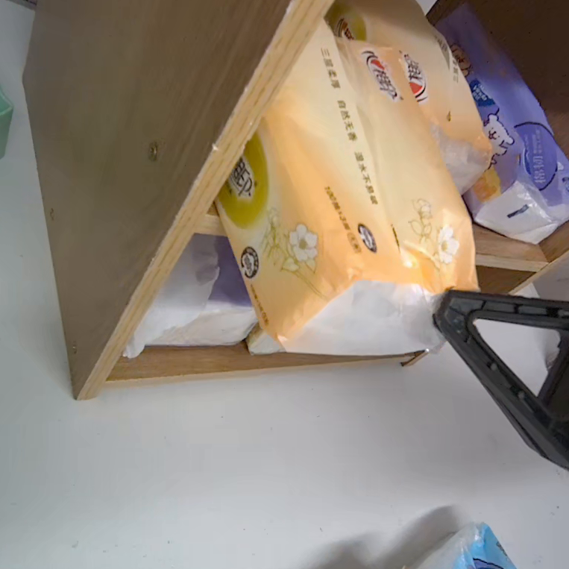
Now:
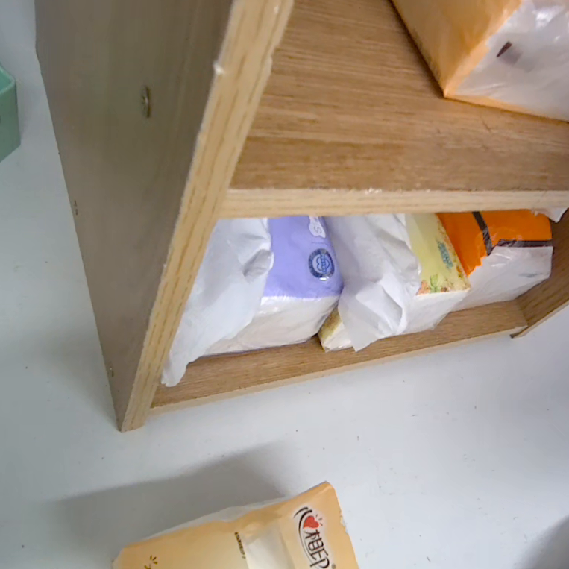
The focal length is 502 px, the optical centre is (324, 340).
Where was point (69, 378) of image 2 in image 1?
[35, 352]
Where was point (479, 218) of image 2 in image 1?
hidden
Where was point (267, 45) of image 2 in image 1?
[244, 140]
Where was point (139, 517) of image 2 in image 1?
[87, 469]
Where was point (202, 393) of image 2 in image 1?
[148, 374]
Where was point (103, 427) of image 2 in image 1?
[60, 395]
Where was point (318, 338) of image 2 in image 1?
[245, 343]
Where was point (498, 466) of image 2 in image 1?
[382, 464]
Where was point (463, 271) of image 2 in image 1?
hidden
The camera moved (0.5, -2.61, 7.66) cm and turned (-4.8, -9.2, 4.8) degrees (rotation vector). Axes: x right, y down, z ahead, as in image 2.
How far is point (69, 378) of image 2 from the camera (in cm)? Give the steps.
Match in image 1: (35, 352)
Lens distortion: small
Corrected for the turn = (35, 352) rotated by (4.8, 9.2, -4.8) degrees = (134, 330)
Parallax in x = 134 - 69 = 65 px
Pixels from centre = 134 - 324 = -190 px
Depth = (focal length * move right - pixels from centre * move ahead) / parallax = (502 * 0.5 - (-190) * 7.66) / 65 = (251 - (-1455.4)) / 65 = 1706.4 / 65 = 26.3 cm
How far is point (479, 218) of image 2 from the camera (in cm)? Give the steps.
Match in image 1: hidden, so can't triangulate
Depth by eye: about 31.3 cm
